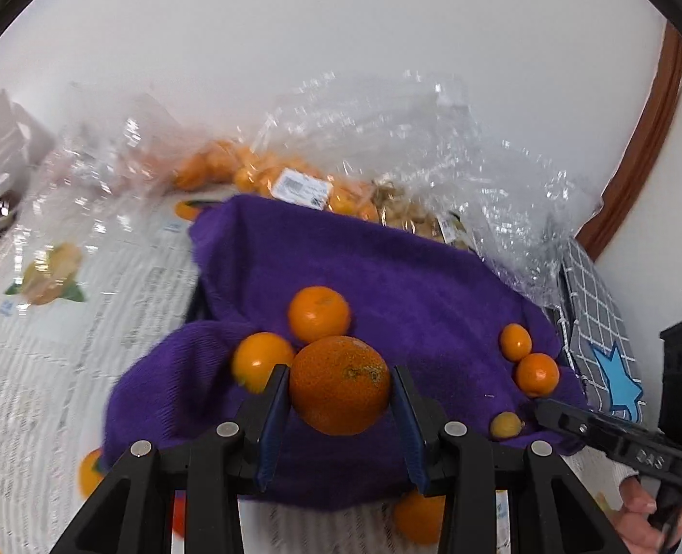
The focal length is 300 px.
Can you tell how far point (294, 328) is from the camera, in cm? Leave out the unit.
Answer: 18.1
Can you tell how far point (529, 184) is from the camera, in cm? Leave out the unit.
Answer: 28.2
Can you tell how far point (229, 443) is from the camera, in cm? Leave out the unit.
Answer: 7.0
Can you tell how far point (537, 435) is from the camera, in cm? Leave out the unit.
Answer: 15.0
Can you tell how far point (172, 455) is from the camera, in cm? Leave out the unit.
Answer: 6.6
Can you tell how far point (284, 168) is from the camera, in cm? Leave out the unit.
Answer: 31.3
